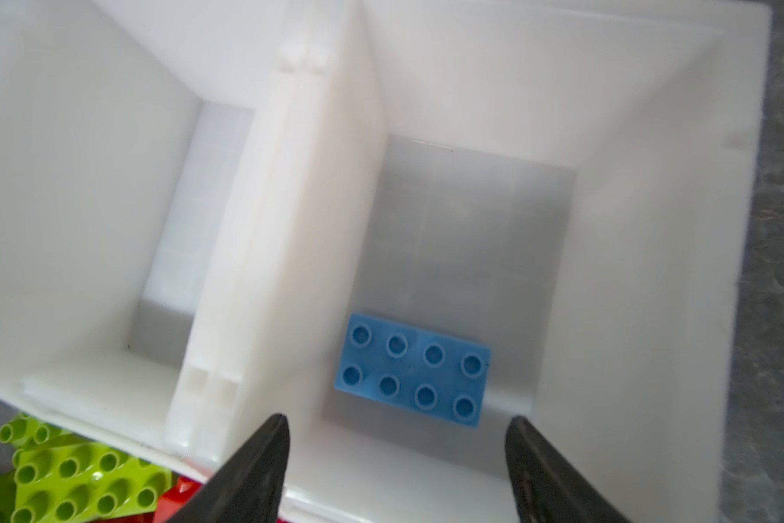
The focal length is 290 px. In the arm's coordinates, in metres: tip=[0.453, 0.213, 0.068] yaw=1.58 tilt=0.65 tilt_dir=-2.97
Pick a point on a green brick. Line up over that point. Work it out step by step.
Green brick: pixel (81, 482)
Spot straight below the gripper: (406, 402)
Gap right in the image ≈ -0.148 m
Gap up in the image ≈ -0.037 m
Image right, in the arm's axes = (cos(yaw), sin(yaw)) = (cos(1.58), sin(1.58)) = (-0.009, 1.000)
Image up, in the arm's axes = (-sin(yaw), cos(yaw)) = (-1.000, -0.009)
Move = gap right × image right + gap up × image up = -0.148 × (-0.009, 1.000) + (-0.037) × (-1.000, -0.009) = (0.038, -0.148) m
New position = tip + move = (0.453, 0.213) + (0.038, -0.148) = (0.491, 0.065) m
Length of the move = √(0.038² + (-0.148)²) = 0.153 m
Lined up before the move (within 0.02 m)? 0.153 ≥ 0.02, so no
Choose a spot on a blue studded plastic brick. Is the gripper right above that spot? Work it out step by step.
Blue studded plastic brick: pixel (409, 367)
Spot straight below the gripper: (406, 402)
Gap right in the image ≈ 0.001 m
Gap up in the image ≈ 0.013 m
Image right, in the arm's axes = (cos(yaw), sin(yaw)) = (cos(1.58), sin(1.58)) = (-0.009, 1.000)
Image up, in the arm's axes = (-sin(yaw), cos(yaw)) = (-1.000, -0.009)
Move = gap right × image right + gap up × image up = 0.001 × (-0.009, 1.000) + 0.013 × (-1.000, -0.009) = (-0.013, 0.001) m
New position = tip + move = (0.453, 0.213) + (-0.013, 0.001) = (0.440, 0.214) m
Length of the move = √((-0.013)² + 0.001²) = 0.013 m
Lined up (within 0.02 m)? 0.013 < 0.02, so yes
